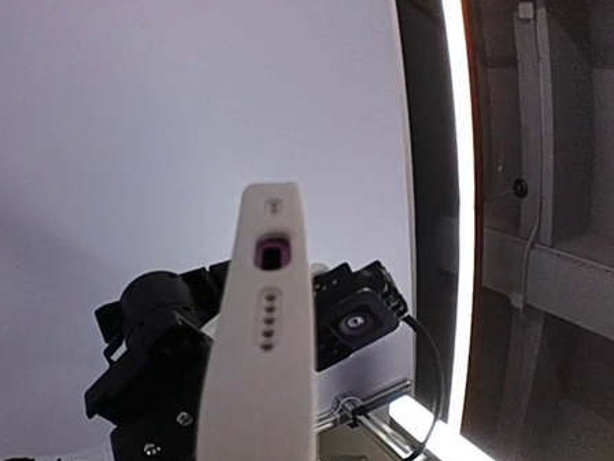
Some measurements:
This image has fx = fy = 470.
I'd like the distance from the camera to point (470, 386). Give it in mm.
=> That's 2564 millimetres.
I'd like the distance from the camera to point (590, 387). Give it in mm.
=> That's 2545 millimetres.
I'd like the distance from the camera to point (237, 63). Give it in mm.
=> That's 715 millimetres.
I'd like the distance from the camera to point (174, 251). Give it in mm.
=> That's 737 millimetres.
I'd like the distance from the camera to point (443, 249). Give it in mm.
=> That's 2960 millimetres.
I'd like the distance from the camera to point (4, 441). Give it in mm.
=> That's 651 millimetres.
